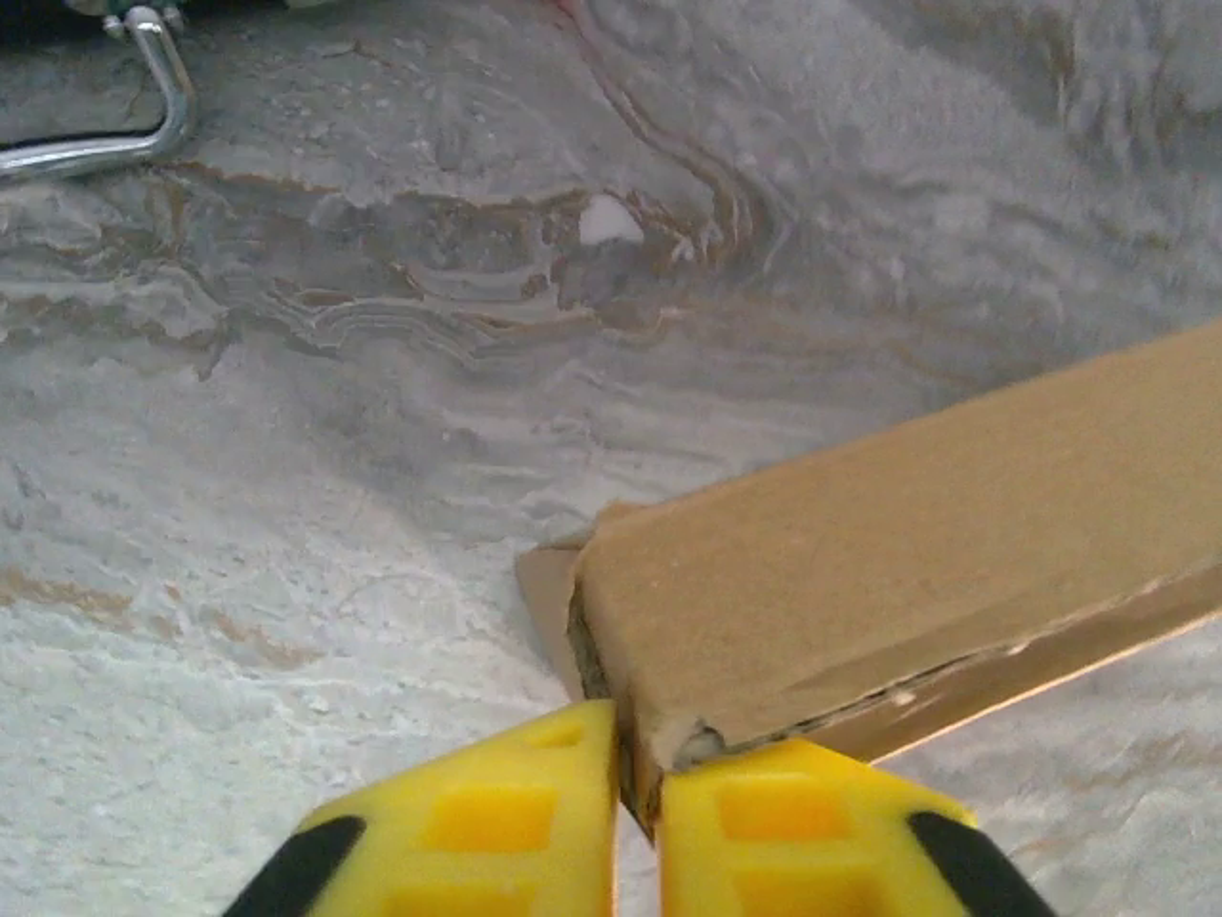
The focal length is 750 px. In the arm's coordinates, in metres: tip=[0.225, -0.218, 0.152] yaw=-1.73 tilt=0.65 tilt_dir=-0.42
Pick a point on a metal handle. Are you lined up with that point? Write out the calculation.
Metal handle: pixel (52, 157)
Spot straight below the gripper: (541, 656)
Error right in the image ≈ -0.145 m
Error up in the image ≈ 0.142 m
Image right, in the arm's axes = (cos(yaw), sin(yaw)) = (cos(-1.73), sin(-1.73)) = (-0.159, -0.987)
Image up, in the arm's axes = (-sin(yaw), cos(yaw)) = (0.987, -0.159)
Move = error right × image right + error up × image up = -0.145 × (-0.159, -0.987) + 0.142 × (0.987, -0.159) = (0.163, 0.121) m
Goal = tip + move = (0.225, -0.218) + (0.163, 0.121) = (0.388, -0.097) m
Length of the move = √(0.163² + 0.121²) = 0.203 m
Lined up (within 0.02 m)? 0.203 ≥ 0.02, so no
